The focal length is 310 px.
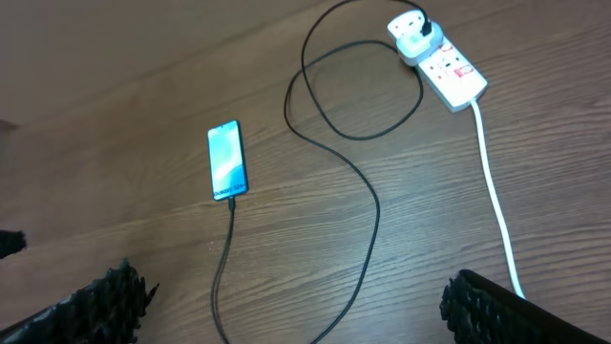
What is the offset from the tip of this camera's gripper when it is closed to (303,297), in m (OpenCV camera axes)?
(0.001, 0.170, 0.405)

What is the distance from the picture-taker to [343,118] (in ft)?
1.855

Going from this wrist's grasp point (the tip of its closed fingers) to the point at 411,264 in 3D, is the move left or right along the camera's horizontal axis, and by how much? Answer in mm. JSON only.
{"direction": "right", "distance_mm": 163}

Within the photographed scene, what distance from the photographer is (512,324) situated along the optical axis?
0.070 meters

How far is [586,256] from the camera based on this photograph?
392 mm

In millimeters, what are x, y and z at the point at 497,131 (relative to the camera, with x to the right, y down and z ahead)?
(298, -60, 469)

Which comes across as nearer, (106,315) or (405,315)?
(106,315)

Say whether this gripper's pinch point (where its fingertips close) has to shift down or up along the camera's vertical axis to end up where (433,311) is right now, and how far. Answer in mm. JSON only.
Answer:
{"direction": "down", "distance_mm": 162}

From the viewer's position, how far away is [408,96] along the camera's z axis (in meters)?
0.534

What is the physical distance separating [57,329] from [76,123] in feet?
3.194

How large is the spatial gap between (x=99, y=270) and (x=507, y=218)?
0.776 m

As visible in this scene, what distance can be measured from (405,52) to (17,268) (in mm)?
1004

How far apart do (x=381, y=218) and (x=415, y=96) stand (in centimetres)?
21.8

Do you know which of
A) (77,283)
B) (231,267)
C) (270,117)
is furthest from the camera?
(77,283)

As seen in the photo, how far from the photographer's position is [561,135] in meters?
0.439

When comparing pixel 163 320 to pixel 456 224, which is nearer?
pixel 456 224

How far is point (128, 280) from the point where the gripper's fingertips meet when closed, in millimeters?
49

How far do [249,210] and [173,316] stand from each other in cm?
24.3

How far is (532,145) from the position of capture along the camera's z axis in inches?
17.64

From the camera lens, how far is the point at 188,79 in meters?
0.735

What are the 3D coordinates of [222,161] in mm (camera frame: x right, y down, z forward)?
(-159, -17, 619)

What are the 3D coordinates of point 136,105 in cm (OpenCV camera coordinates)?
(-41.6, -16.3, 77.3)

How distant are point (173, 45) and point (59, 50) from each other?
0.814 ft

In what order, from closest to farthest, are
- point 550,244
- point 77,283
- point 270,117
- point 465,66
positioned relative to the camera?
point 550,244 < point 465,66 < point 270,117 < point 77,283

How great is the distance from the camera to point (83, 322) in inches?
2.65

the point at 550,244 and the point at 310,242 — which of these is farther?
the point at 310,242

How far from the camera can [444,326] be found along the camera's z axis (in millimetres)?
423
